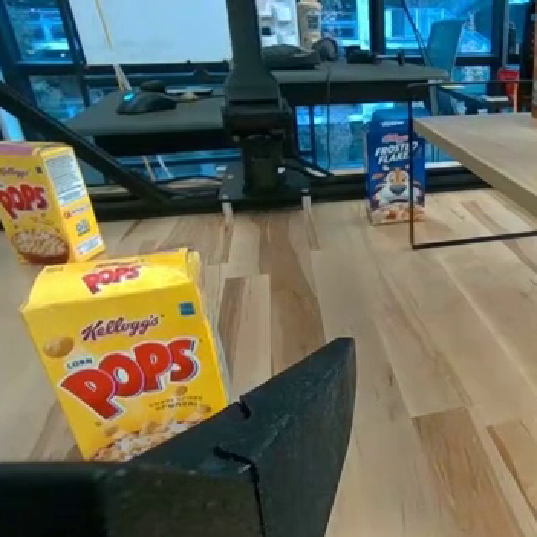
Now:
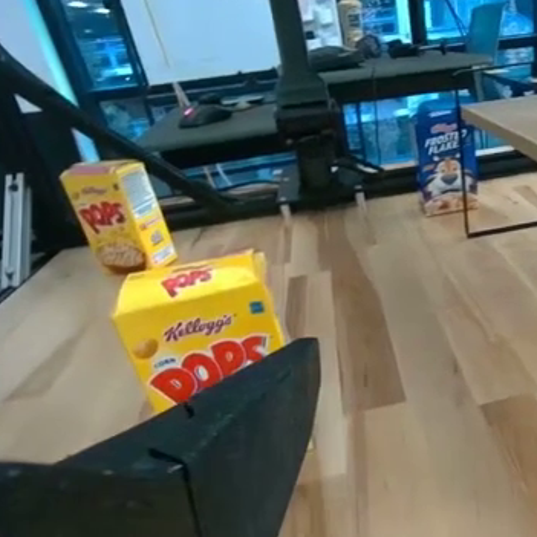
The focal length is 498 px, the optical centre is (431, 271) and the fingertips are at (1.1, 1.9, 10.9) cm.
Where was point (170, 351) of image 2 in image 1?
[87, 350]
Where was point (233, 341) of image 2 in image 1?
[158, 344]
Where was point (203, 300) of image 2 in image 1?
[128, 298]
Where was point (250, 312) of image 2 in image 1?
[179, 314]
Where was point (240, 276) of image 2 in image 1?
[171, 275]
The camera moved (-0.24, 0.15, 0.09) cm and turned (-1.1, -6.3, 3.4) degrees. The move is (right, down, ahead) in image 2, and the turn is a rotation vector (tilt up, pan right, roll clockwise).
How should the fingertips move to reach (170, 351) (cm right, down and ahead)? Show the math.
Match in image 1: (87, 350)
Lens distortion: small
Corrected for the turn = (87, 350) rotated by (1.1, 6.3, -3.4) degrees = (168, 353)
Parallax in x = 168 - 170 = -2 px, too small to triangulate
Depth by eye ≈ 24.9 cm
Right of the camera = (x - centre x) · depth / focal length = (170 - 431) · 24.9 / 498 = -13.0 cm
Down from the camera = (y - centre y) · depth / focal length = (351 - 271) · 24.9 / 498 = 4.0 cm
Offset = (right, down, depth) - fingertips = (-13.0, 4.0, 24.9) - (1.1, 1.9, 10.9) = (-14.1, 2.1, 14.0) cm
Between the fingers? no
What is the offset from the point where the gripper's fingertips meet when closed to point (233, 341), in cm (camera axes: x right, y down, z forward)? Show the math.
Match in image 1: (158, 344)
Lens distortion: small
Corrected for the turn = (158, 344) rotated by (1.1, 6.3, -3.4) degrees = (230, 344)
Parallax in x = 230 - 233 = -3 px, too small to triangulate
Depth by eye ≈ 25.8 cm
Right of the camera = (x - centre x) · depth / focal length = (233 - 431) · 25.8 / 498 = -10.3 cm
Down from the camera = (y - centre y) · depth / focal length = (341 - 271) · 25.8 / 498 = 3.6 cm
Offset = (right, down, depth) - fingertips = (-10.3, 3.6, 25.8) - (1.1, 1.9, 10.9) = (-11.4, 1.7, 14.9) cm
Between the fingers? no
